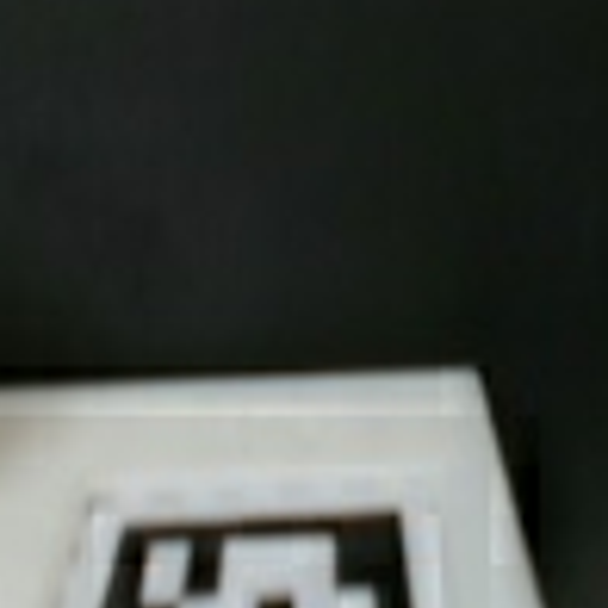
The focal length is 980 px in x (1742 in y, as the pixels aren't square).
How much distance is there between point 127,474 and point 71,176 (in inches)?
0.74

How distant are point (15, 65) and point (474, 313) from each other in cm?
4.2

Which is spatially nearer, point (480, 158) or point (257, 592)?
point (257, 592)

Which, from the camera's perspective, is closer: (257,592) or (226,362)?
(257,592)

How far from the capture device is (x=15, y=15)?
85 millimetres

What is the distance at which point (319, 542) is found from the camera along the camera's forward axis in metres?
0.07

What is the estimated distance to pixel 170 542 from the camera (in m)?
0.07

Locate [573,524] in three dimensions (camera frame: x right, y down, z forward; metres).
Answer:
(0.026, 0.012, 0.092)

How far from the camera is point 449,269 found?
0.09 meters

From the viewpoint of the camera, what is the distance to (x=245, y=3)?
0.09 meters

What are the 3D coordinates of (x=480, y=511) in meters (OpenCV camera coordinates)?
(0.013, 0.008, 0.070)

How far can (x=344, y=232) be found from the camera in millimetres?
88

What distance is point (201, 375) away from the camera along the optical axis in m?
0.09

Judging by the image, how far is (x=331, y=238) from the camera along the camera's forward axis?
8.8 cm

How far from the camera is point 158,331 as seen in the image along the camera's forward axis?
3.49 inches

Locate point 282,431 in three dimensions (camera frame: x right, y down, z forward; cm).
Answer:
(-0.2, 0.6, 7.9)

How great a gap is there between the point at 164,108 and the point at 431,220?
0.02 metres

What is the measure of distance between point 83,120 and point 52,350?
0.01 m

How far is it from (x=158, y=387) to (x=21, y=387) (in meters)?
0.01
